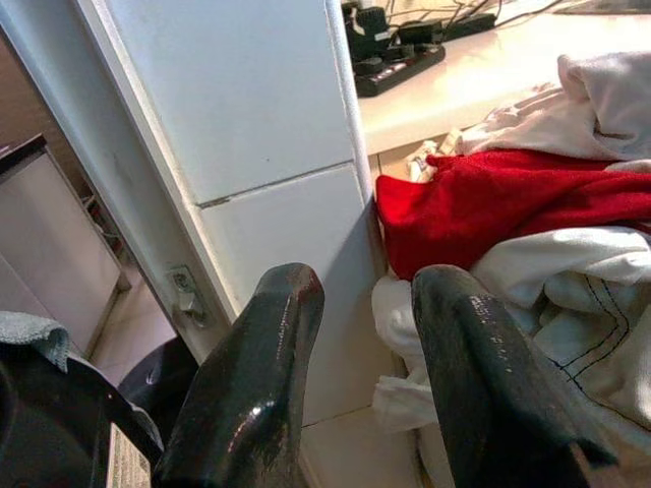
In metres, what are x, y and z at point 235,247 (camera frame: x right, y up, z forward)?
(-0.074, -0.002, 0.322)

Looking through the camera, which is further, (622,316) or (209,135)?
(209,135)

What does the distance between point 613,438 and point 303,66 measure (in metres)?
0.266

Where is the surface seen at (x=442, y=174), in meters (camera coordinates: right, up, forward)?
(0.078, 0.048, 0.286)

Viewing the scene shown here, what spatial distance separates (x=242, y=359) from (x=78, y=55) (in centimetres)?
23.5

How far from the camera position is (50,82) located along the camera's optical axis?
225 mm

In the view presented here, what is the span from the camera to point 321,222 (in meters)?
0.333

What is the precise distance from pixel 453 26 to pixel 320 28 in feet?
2.286

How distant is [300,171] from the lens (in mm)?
304

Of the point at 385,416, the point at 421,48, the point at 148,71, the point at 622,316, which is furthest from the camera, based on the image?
the point at 421,48

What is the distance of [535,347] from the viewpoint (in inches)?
2.66

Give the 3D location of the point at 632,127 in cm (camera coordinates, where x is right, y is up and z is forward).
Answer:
(17.8, 6.9, 24.4)

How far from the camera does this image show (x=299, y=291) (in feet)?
0.271

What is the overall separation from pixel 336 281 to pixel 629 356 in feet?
0.729

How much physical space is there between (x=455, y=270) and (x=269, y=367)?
0.165 ft

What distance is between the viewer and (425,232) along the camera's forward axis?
290mm

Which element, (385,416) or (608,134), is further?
(385,416)

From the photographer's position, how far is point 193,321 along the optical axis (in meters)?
0.336

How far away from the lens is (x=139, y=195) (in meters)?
0.270

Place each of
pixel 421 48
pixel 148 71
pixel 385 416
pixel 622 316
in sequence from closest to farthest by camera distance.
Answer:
1. pixel 622 316
2. pixel 148 71
3. pixel 385 416
4. pixel 421 48

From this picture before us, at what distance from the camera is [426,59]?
671 mm

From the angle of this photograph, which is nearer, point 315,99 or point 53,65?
point 53,65

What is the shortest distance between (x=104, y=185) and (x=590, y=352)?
0.293 metres
